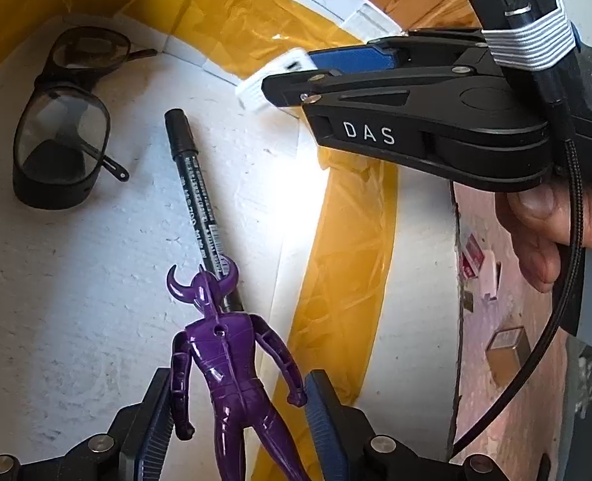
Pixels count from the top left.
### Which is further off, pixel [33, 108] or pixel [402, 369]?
Pixel [33, 108] is deeper.

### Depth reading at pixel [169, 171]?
I'd estimate 19.5 centimeters.

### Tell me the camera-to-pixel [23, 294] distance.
Maybe 12.6 centimeters.

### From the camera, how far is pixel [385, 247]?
Depth: 14.5 centimeters.

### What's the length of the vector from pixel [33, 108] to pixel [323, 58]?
Best guess: 16.1 centimeters.

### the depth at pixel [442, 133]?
Roughly 8.3 centimeters.

